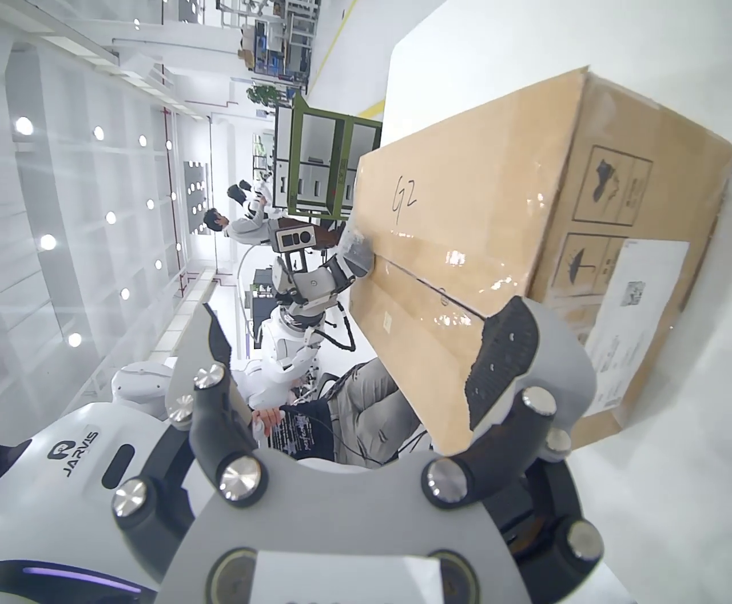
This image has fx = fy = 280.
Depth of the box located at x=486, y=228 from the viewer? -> ~155 mm
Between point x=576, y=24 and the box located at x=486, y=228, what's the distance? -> ~281 mm
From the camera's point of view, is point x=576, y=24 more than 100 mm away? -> yes
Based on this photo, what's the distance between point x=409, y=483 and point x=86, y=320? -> ~6128 mm
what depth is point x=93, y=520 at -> ~304 mm
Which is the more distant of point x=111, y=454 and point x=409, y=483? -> point x=111, y=454
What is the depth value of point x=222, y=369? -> ~82 mm
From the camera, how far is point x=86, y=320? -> ~4240 mm
